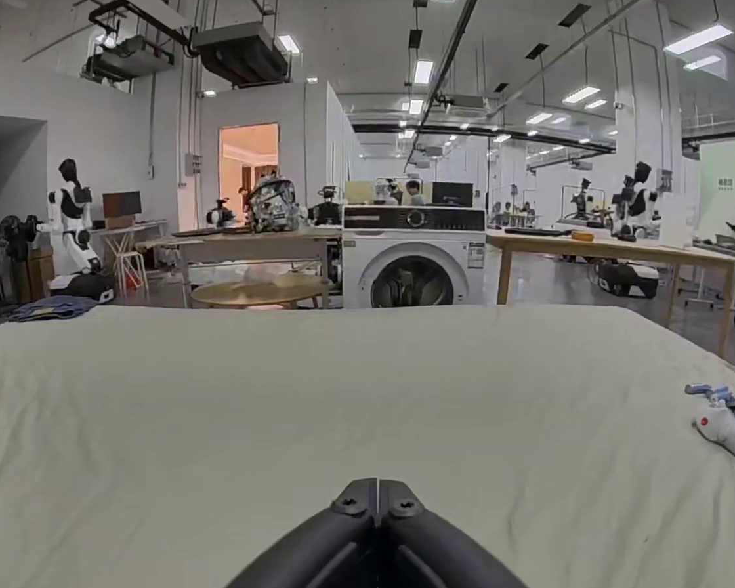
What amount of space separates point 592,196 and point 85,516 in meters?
7.42

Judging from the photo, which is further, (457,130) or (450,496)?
(457,130)

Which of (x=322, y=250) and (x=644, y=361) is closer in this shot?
(x=644, y=361)

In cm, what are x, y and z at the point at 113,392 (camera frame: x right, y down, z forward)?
(-43.7, 16.1, 52.9)

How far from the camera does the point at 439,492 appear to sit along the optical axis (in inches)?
13.70

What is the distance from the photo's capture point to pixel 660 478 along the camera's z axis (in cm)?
31.1

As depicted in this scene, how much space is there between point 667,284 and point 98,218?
790.1 centimetres

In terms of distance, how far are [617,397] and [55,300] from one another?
1.52 meters

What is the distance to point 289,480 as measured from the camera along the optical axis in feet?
1.22

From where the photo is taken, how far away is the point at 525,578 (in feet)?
0.76

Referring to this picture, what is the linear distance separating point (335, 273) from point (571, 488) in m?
1.58

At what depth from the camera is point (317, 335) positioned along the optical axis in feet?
2.71

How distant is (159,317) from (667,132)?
756.1cm

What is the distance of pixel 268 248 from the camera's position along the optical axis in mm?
1657

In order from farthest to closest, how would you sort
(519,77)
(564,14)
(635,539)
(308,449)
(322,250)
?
(519,77) > (564,14) > (322,250) > (308,449) > (635,539)

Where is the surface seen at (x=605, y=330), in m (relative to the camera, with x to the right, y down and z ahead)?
(0.598, 0.084, 0.813)

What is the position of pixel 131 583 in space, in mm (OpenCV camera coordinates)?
(-209, 245, 214)

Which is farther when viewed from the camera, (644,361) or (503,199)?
(503,199)

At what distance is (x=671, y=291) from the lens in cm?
209.9

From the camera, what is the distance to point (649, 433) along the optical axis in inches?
15.66

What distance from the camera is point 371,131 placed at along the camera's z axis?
796.8cm

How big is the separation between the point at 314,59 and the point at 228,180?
4.00 metres

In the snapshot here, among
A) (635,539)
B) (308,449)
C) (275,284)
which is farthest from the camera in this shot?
(275,284)
